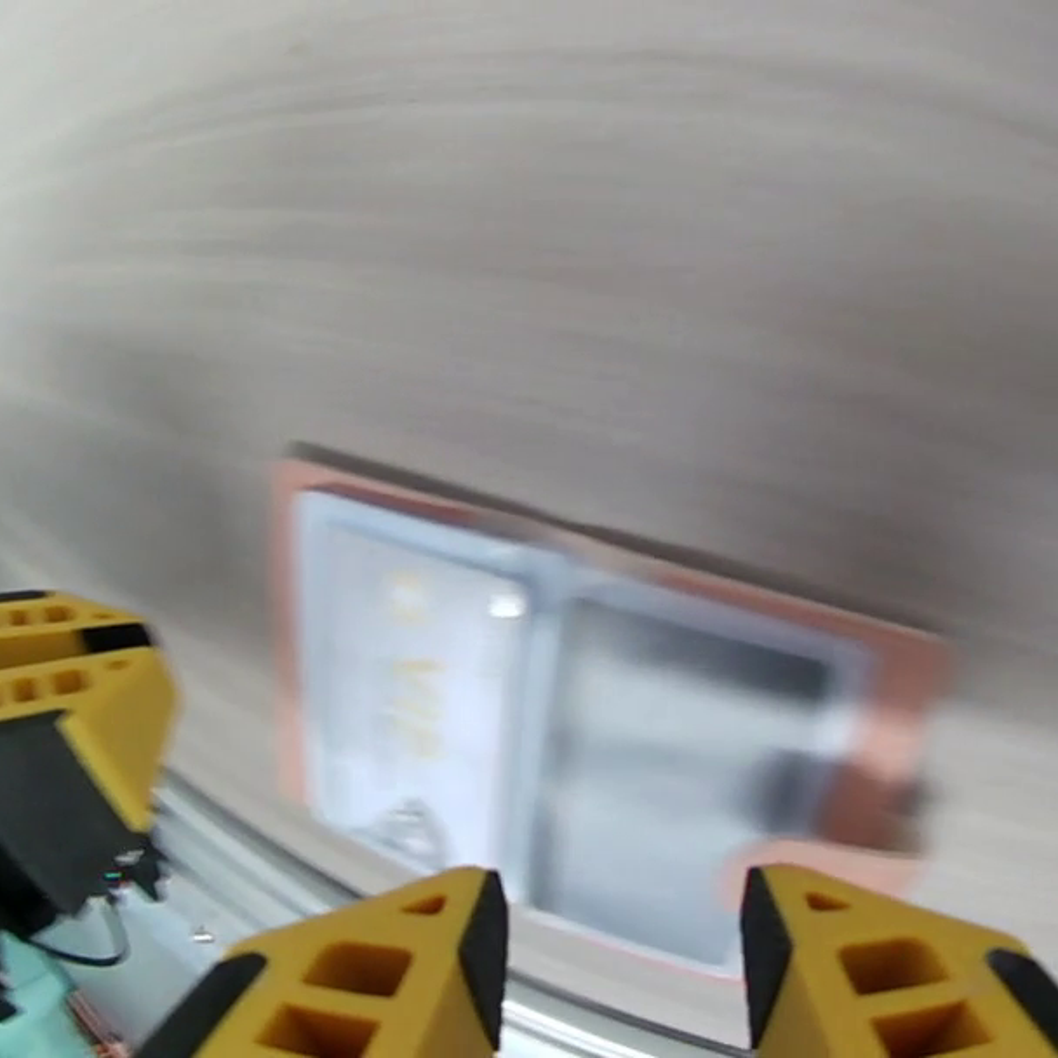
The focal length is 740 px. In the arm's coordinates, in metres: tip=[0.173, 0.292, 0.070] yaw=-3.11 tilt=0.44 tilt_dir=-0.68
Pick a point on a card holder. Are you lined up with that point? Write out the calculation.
Card holder: at (893, 698)
Spot straight below the gripper: (746, 727)
Error right in the picture ≈ 0.029 m
Error up in the picture ≈ 0.008 m
Picture right, in the arm's axes = (cos(yaw), sin(yaw)) = (cos(-3.11), sin(-3.11)) = (-1.000, -0.032)
Picture up, in the arm's axes = (-sin(yaw), cos(yaw)) = (0.032, -1.000)
Move = error right * picture right + error up * picture up = 0.029 * (-1.000, -0.032) + 0.008 * (0.032, -1.000) = (-0.029, -0.009) m
Goal = tip + move = (0.173, 0.292) + (-0.029, -0.009) = (0.144, 0.283) m
Length of the move = sqrt((-0.029)^2 + (-0.009)^2) = 0.030 m
Lined up (within 0.02 m)? 0.030 >= 0.02, so no
